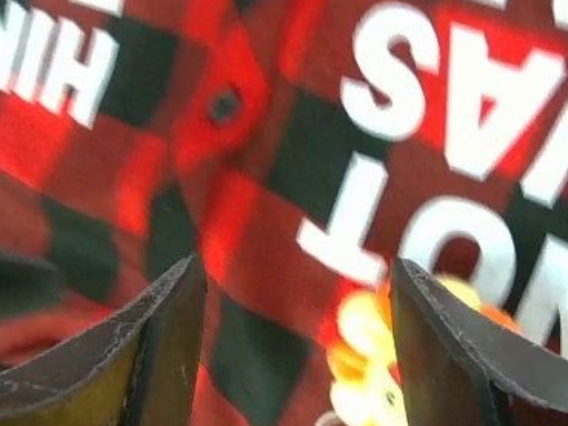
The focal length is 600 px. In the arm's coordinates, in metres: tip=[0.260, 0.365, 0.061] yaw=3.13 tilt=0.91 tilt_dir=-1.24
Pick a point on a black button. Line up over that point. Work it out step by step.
Black button: at (223, 106)
Where the gripper would land: (350, 252)
Gap right in the image ≈ -0.045 m
Gap up in the image ≈ 0.047 m
Image right, in the arm's axes = (cos(yaw), sin(yaw)) = (cos(3.13), sin(3.13)) = (-1.000, 0.012)
Image up, in the arm's axes = (-sin(yaw), cos(yaw)) = (-0.012, -1.000)
Move = gap right · image right + gap up · image up = -0.045 · (-1.000, 0.012) + 0.047 · (-0.012, -1.000) = (0.044, -0.048) m
New position = tip + move = (0.260, 0.365) + (0.044, -0.048) = (0.304, 0.317) m
Length of the move = √(0.044² + (-0.048)²) = 0.065 m
Lined up already (within 0.02 m)? 0.065 ≥ 0.02, so no
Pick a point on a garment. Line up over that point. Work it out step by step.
Garment: at (296, 22)
Where the gripper would land: (350, 252)
Gap right in the image ≈ -0.018 m
Gap up in the image ≈ 0.073 m
Image right, in the arm's axes = (cos(yaw), sin(yaw)) = (cos(3.13), sin(3.13)) = (-1.000, 0.012)
Image up, in the arm's axes = (-sin(yaw), cos(yaw)) = (-0.012, -1.000)
Move = gap right · image right + gap up · image up = -0.018 · (-1.000, 0.012) + 0.073 · (-0.012, -1.000) = (0.017, -0.073) m
New position = tip + move = (0.260, 0.365) + (0.017, -0.073) = (0.277, 0.292) m
Length of the move = √(0.017² + (-0.073)²) = 0.075 m
Lined up already (within 0.02 m)? 0.075 ≥ 0.02, so no
